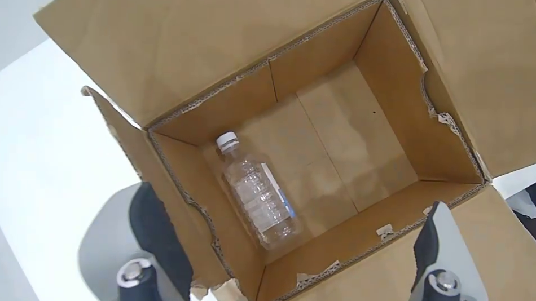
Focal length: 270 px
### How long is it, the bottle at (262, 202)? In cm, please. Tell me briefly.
Roughly 18.3cm.

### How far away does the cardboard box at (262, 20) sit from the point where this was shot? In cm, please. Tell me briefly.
Maybe 25.9cm.

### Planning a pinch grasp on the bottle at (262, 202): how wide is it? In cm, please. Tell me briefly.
Something like 6.4cm.

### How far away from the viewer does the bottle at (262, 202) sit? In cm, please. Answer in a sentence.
The camera is 39.2cm from the bottle at (262, 202).

